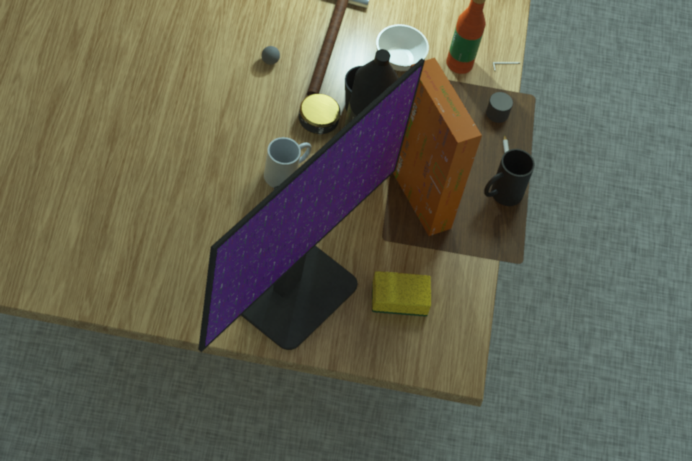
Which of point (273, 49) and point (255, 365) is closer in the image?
point (273, 49)

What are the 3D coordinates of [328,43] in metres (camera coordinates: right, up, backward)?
(-0.038, 0.398, -3.725)

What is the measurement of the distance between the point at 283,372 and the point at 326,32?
0.792m

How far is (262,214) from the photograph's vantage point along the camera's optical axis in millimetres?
2950

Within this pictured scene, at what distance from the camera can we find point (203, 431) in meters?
3.884

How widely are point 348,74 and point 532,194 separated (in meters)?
0.902

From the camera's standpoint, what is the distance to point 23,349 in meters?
3.936

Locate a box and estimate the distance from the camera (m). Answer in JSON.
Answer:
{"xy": [437, 150], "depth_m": 3.350}

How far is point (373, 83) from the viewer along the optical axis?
3.385 meters

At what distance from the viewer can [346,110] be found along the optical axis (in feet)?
12.025

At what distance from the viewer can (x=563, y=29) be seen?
466.4 centimetres

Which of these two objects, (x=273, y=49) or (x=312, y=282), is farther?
(x=273, y=49)

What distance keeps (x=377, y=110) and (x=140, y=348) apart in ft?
3.701

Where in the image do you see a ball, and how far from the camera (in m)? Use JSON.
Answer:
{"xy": [270, 55], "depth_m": 3.674}

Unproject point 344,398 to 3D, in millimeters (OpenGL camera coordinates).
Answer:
(-2, -382, -3974)

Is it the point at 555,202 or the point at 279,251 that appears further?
the point at 555,202

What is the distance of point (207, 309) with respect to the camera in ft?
9.938

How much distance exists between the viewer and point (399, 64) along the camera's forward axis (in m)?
3.688

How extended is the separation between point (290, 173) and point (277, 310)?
0.973 ft
